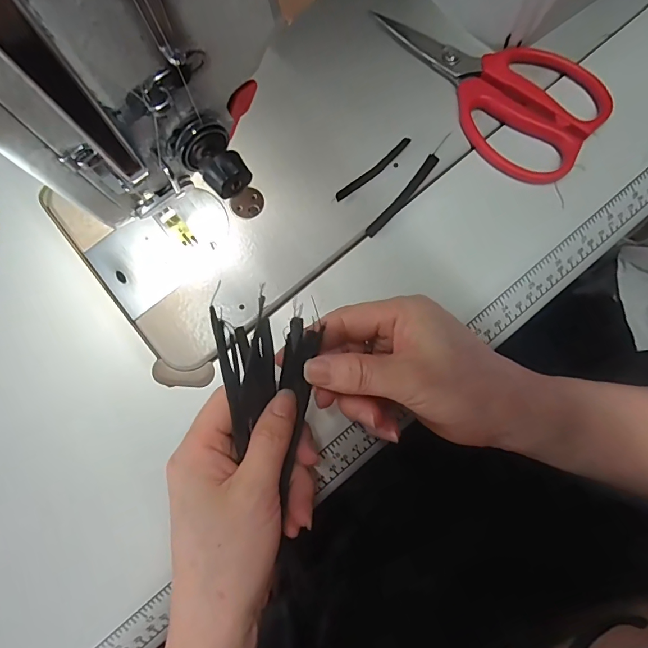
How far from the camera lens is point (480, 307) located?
29.2 centimetres

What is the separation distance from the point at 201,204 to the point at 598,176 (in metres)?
0.28

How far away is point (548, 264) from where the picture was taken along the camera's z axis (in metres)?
0.30

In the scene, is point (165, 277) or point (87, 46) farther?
point (165, 277)

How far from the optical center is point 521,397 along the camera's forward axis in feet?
0.70

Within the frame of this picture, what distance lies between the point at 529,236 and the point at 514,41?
0.468 ft

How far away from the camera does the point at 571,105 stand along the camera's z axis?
322 mm

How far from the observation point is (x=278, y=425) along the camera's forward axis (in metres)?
0.22

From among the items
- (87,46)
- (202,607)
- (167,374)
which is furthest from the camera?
(167,374)

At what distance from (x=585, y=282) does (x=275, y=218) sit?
89.5 centimetres

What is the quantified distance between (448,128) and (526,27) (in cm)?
8.3

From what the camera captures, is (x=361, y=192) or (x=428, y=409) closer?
(x=428, y=409)

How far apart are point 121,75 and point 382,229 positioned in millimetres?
193

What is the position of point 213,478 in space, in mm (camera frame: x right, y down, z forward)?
(-53, 74, 206)

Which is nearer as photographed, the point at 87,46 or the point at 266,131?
the point at 87,46

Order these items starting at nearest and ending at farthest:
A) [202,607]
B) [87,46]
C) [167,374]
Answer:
[87,46]
[202,607]
[167,374]

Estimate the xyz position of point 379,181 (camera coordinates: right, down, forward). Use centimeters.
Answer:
(3.9, -10.1, 30.7)

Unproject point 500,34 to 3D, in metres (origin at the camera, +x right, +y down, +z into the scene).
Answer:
(0.126, -0.206, 0.307)

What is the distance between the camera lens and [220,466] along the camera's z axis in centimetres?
21.3

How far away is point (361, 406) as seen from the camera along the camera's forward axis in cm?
22.8

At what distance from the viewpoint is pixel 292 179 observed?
310 mm

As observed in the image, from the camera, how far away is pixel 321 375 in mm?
221

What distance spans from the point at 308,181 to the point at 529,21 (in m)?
0.18
